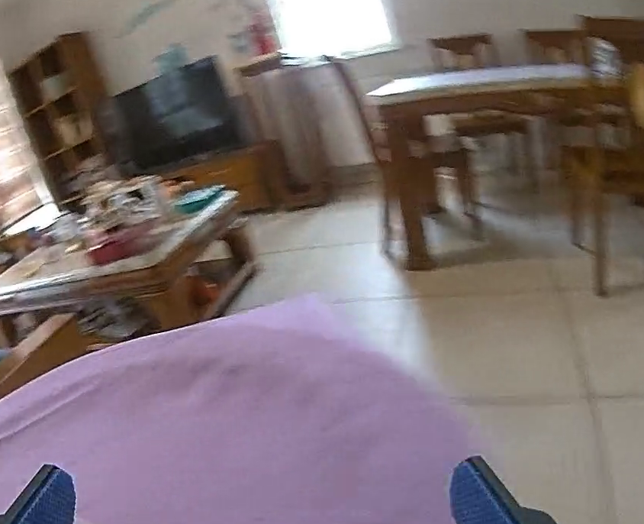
1. Please report the distance between the lens and the purple cloth near x=243, y=499. (in centimetres) A rough figure will do. Spell it out.
twenty-seven centimetres
2. How much distance separates the camera from point x=9, y=94 (centimetres)? A rough figure will do. Spell it out.
three hundred sixty-nine centimetres
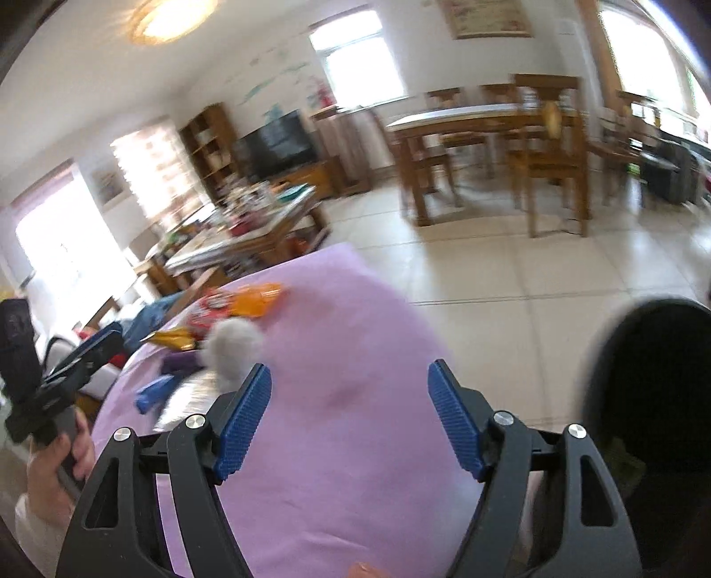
3. Please report the distance between the lens and point x=507, y=309. (in centimetres) A rough figure will do. Spell it out.
one hundred fifteen centimetres
4. How much distance separates the camera from point x=459, y=94 (centimetres)? A rough figure will do. Spell it out.
two hundred twenty-seven centimetres
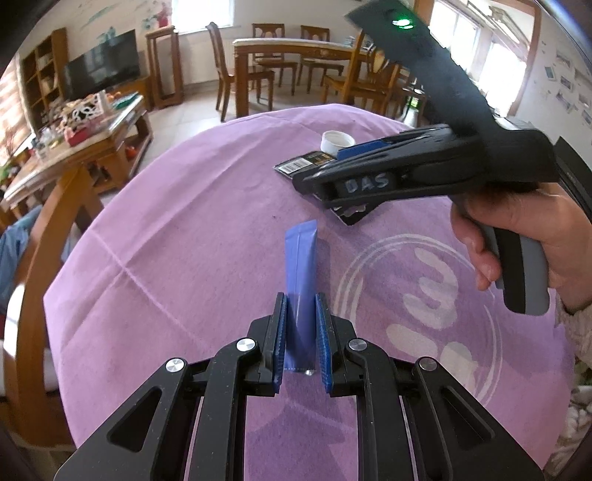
5. Please report the distance between the lens and the blue sachet near x=300, y=259. (in centimetres) A rough figure will do. Spell it out.
fourteen centimetres
6. How much distance separates the camera from the purple tablecloth near x=178, y=237 (centimetres)? A rough figure will do. Spell it out.
sixteen centimetres
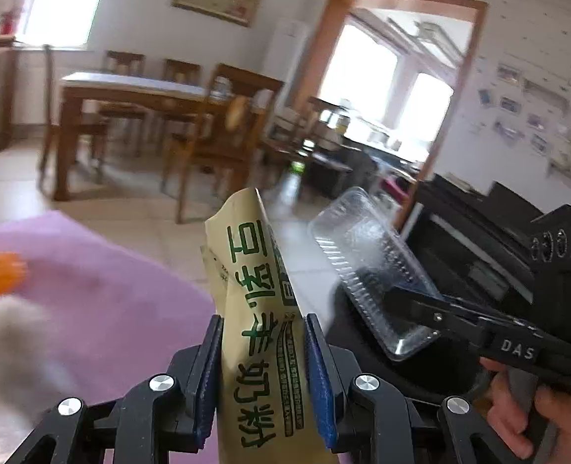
7. Please report the distance between the lens and point x=293, y=6. (in centimetres) A rough figure will do. Spell it out.
three hundred thirteen centimetres
8. How much distance separates the camera from the tan packet near x=267, y=368 (centimetres)? A rough figure will do. Spell it out.
ten centimetres
